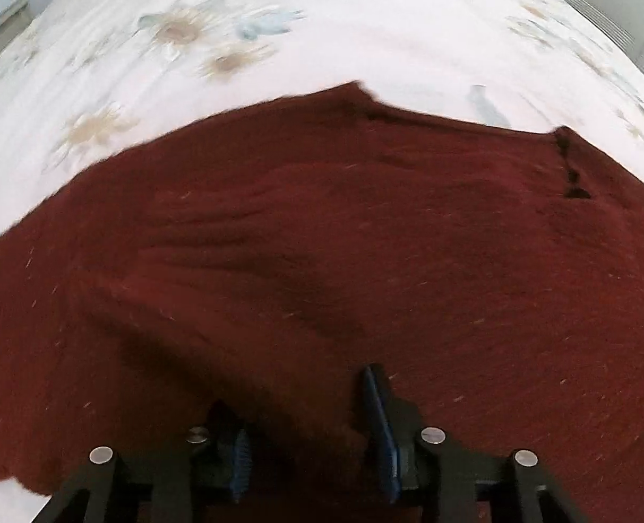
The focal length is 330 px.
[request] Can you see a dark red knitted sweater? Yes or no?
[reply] Yes
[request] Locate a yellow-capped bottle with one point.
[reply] Can't see any yellow-capped bottle
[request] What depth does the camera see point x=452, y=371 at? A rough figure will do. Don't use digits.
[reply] Four inches
